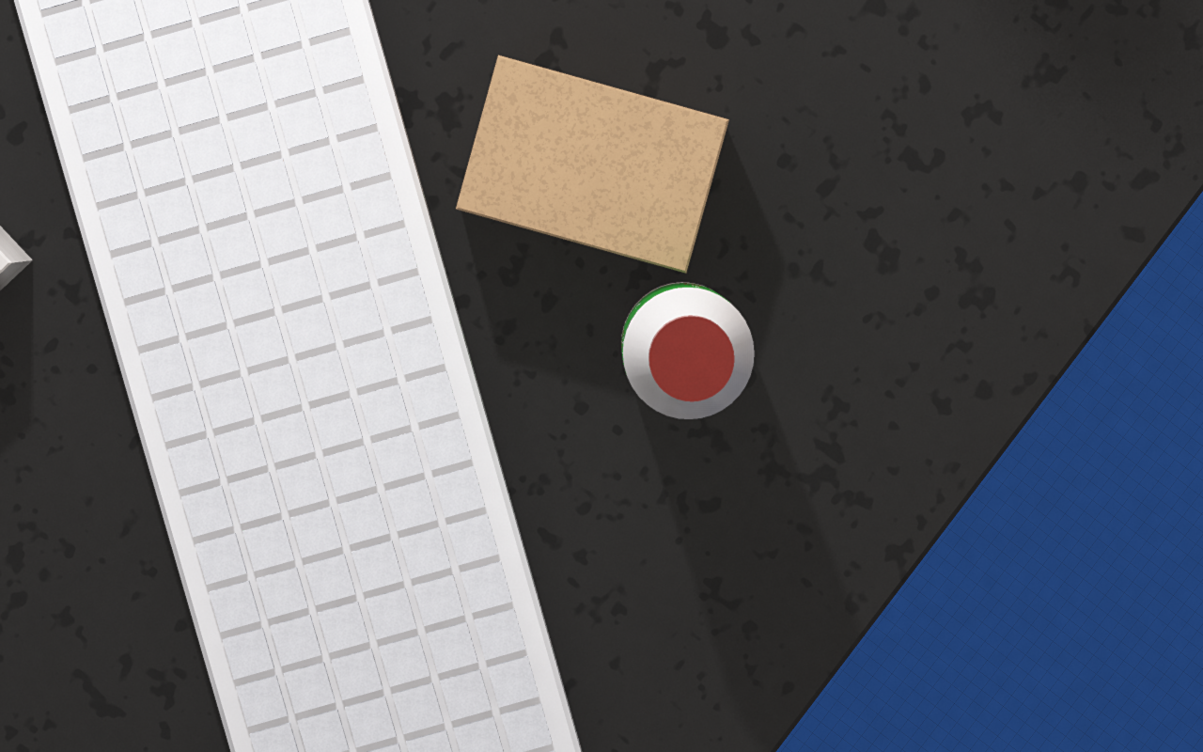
the box located at <592, 164> depth estimate (m):
1.32
distance camera to the bottle located at <686, 351> (m):
1.24
distance between the bottle located at <686, 351> and point <190, 162> (m):
0.23
